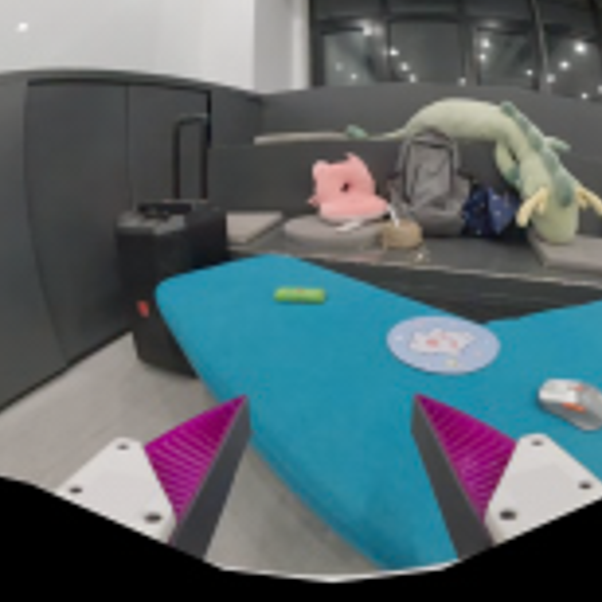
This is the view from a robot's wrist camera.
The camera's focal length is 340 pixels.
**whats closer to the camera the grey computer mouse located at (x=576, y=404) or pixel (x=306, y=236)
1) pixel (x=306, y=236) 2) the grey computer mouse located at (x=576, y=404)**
2) the grey computer mouse located at (x=576, y=404)

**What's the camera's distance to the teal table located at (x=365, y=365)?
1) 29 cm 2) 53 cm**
2) 53 cm

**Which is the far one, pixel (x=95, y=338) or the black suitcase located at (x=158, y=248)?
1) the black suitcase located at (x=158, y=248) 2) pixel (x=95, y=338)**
2) pixel (x=95, y=338)

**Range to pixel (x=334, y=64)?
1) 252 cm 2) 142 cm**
1) 252 cm

